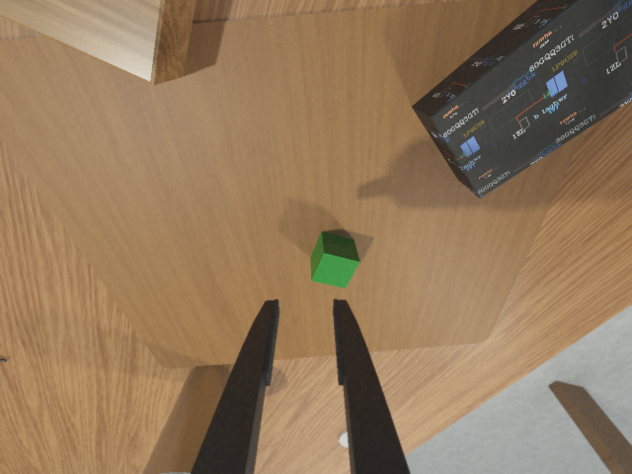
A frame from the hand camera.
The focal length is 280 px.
Q: I need the approach-axis distance from the fingertips to the cube located at column 334, row 260.
A: approx. 7.8 cm
Q: Is the box located at column 531, row 89 right of the gripper or left of it?
A: right
Q: lateral offset of pixel column 425, row 55 from the gripper fingers?
A: right: 7.3 cm
Q: Relative distance to fingertips: is pixel column 119, row 213 or the cup closer?
A: pixel column 119, row 213
Q: Is the box located at column 531, row 89 still farther away than 20 cm along the line the tool tip is pointing? (Y/N)
A: N
Q: Pixel column 398, row 345: nearer than 14 cm to the end effector's fingertips? (Y/N)
A: N
